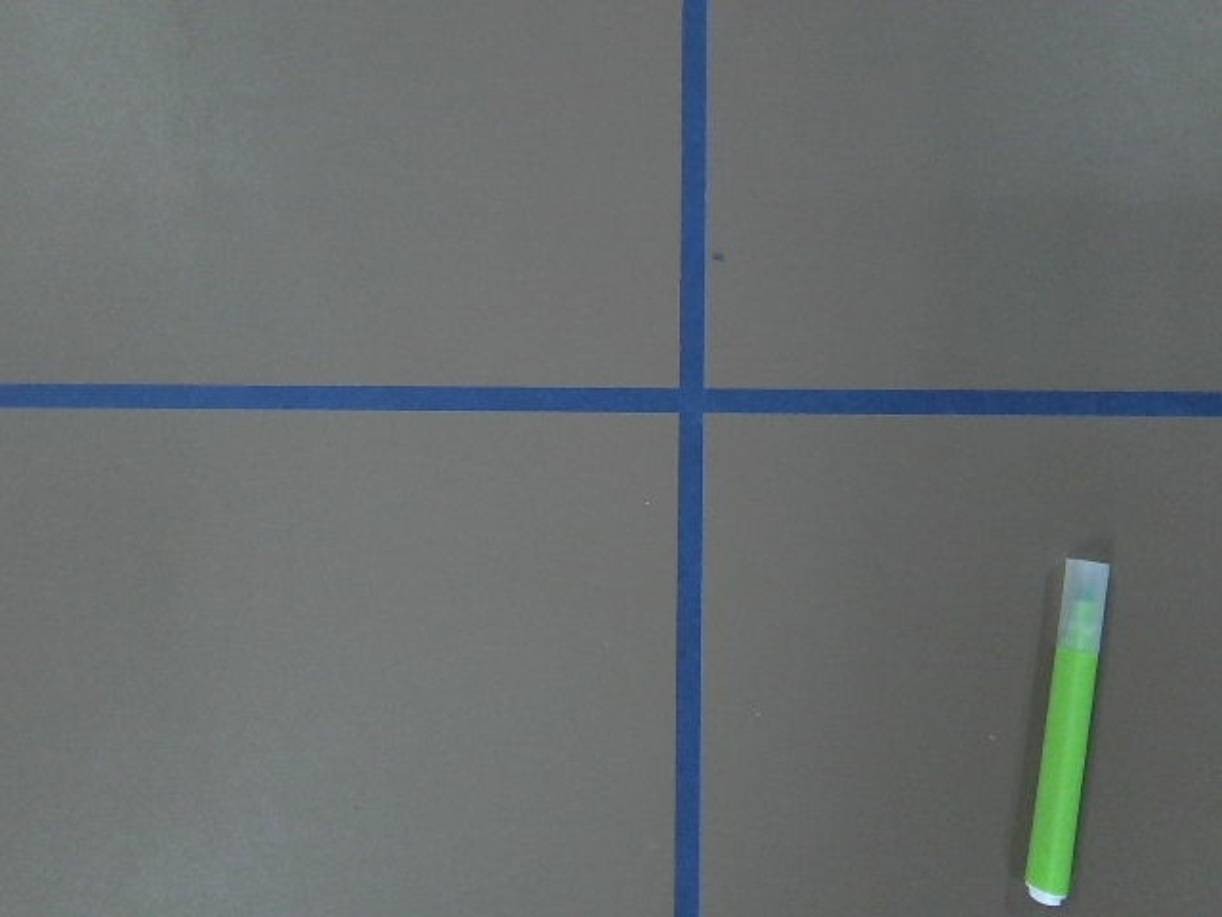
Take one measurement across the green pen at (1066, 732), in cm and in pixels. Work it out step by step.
Real size ~ 1.7 cm
Edge pixels: (1044, 729), (1089, 735)
Size in the image = sqrt((1089 - 1044)**2 + (735 - 729)**2) = 45 px
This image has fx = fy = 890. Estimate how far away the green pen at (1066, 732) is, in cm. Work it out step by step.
Depth = focal length * real size / size in the image = 890 * 1.7 / 45 = 33.6 cm
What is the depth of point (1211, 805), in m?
0.355
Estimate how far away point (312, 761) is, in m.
0.368
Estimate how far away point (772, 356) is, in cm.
36.4
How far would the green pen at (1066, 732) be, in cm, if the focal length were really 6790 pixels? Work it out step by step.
Depth = focal length * real size / size in the image = 6790 * 1.7 / 45 = 256.5 cm
